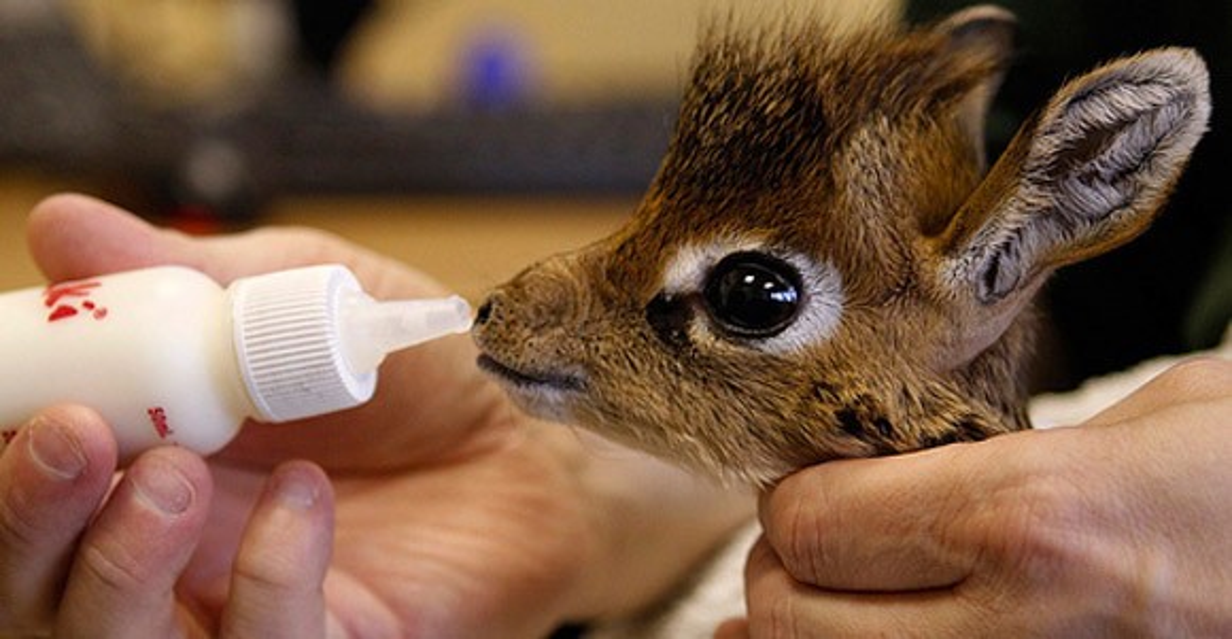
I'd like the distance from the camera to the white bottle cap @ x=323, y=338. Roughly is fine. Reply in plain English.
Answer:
In this image, the depth of the white bottle cap @ x=323, y=338 is roughly 411 mm.
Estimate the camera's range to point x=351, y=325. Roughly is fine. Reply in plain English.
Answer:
In camera coordinates, point x=351, y=325 has a depth of 419 mm.
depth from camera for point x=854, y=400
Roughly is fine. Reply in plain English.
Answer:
Point x=854, y=400 appears at a camera distance of 397 mm.
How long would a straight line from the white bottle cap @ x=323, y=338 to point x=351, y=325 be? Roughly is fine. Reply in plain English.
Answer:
distance from the white bottle cap @ x=323, y=338 to point x=351, y=325 is roughly 9 mm
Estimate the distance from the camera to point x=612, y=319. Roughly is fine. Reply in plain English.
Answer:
The z-distance from the camera to point x=612, y=319 is 411 mm.
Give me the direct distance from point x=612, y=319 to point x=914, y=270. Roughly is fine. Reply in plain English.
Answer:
Measured in 3D, the distance from point x=612, y=319 to point x=914, y=270 is 57 mm.
